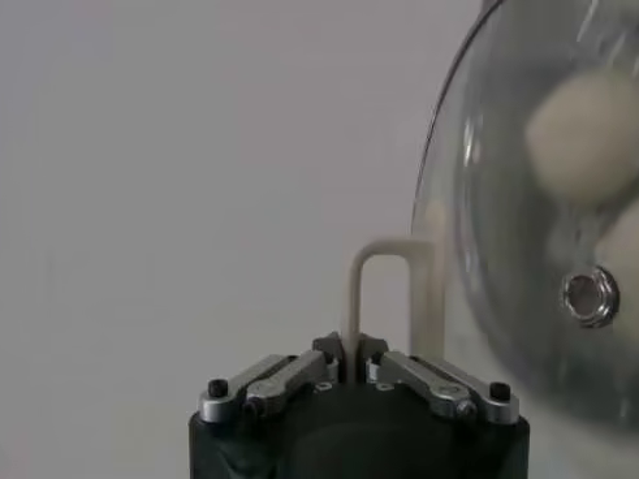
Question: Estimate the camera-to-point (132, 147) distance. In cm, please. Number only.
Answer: 50.5

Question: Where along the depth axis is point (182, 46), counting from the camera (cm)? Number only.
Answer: 50.2

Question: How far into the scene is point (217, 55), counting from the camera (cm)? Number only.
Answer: 49.8

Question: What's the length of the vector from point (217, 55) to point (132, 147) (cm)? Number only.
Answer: 14.7

